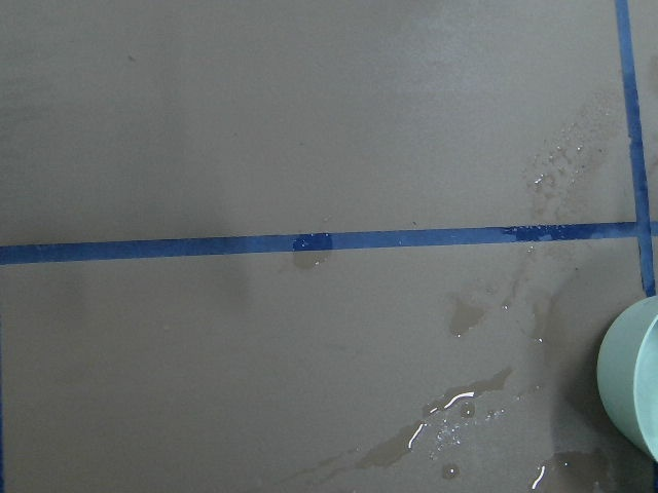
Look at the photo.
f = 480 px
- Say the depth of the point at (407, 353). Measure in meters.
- 0.286 meters
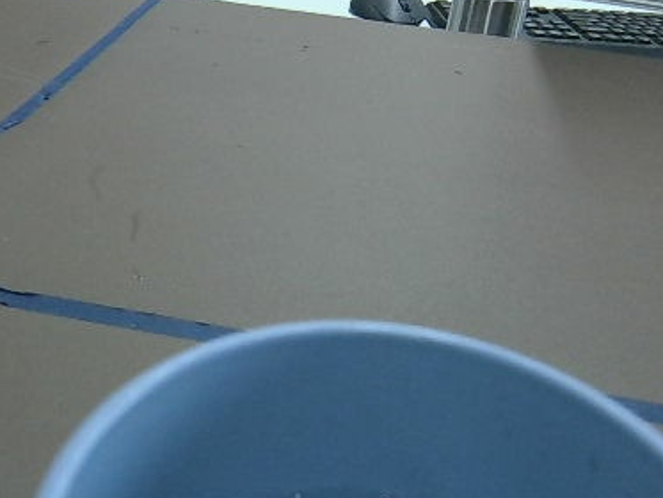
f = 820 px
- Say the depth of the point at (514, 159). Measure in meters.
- 0.444 meters
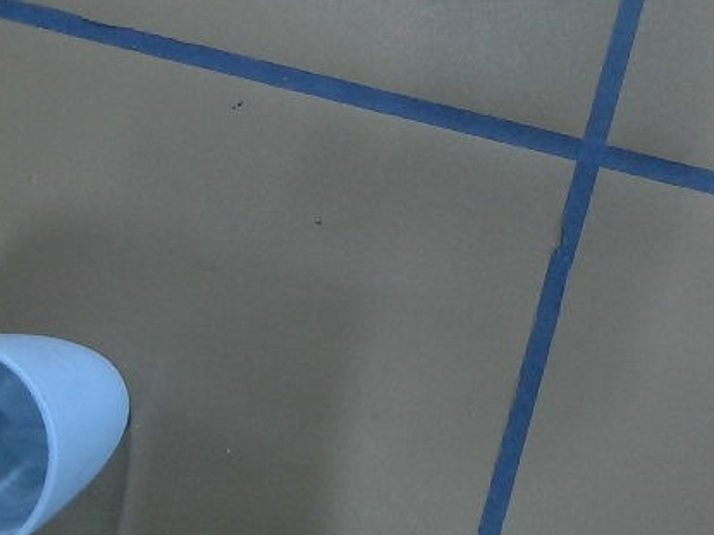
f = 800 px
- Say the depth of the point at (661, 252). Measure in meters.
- 0.350 meters
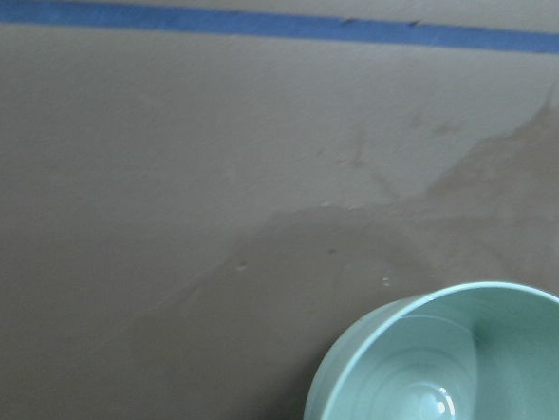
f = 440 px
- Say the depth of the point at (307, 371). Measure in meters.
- 0.177 meters
